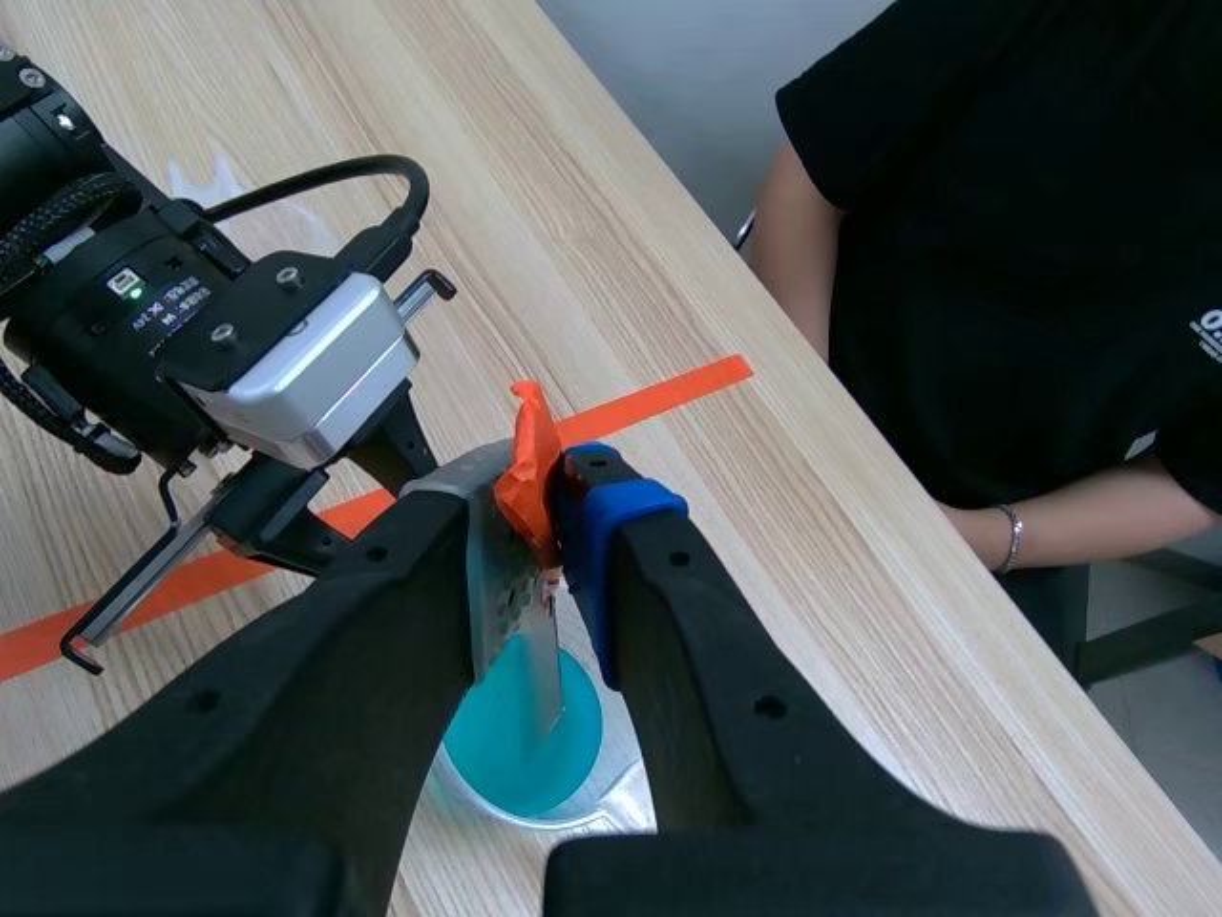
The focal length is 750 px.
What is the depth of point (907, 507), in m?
0.509
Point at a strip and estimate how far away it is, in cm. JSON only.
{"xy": [31, 644], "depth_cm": 31.8}
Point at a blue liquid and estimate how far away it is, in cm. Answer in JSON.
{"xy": [524, 774], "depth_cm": 32.9}
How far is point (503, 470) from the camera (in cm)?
11.4
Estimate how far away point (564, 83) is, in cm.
62.5
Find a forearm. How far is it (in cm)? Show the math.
Pixel: (795, 234)
Edge pixels: (752, 245), (835, 252)
Apparent size = sqrt((835 - 752)^2 + (252 - 245)^2) = 83 px
Actual size: about 7.9 cm
Depth = focal length * actual size / apparent size = 750 * 7.9 / 83 = 71.4 cm
